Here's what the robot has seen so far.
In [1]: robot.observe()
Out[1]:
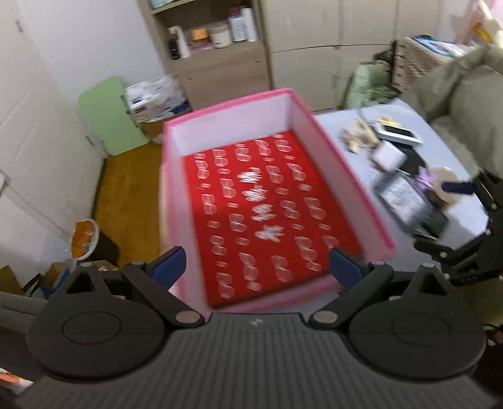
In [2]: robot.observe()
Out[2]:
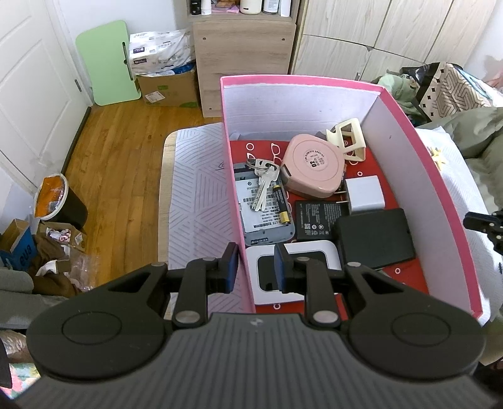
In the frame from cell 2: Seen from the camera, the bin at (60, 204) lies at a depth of 0.73 metres.
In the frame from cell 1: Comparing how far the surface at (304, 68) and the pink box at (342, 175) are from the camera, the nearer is the pink box at (342, 175).
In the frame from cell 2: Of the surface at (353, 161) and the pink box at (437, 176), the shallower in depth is the pink box at (437, 176).
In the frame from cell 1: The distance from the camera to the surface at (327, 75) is 1.13 metres.
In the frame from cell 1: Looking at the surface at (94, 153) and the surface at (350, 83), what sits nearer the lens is the surface at (350, 83).
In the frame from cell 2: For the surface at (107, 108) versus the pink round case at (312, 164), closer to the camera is the pink round case at (312, 164).
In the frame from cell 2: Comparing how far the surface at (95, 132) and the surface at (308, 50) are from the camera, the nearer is the surface at (308, 50).
